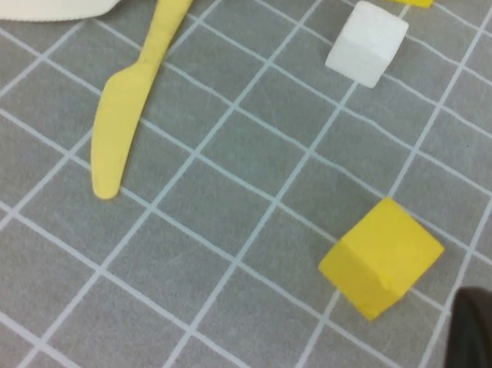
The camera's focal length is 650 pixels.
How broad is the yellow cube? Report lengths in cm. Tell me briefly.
The physical width of the yellow cube comes out to 4.8 cm.
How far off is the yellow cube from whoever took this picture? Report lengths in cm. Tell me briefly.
The camera sees the yellow cube at a depth of 28.1 cm.
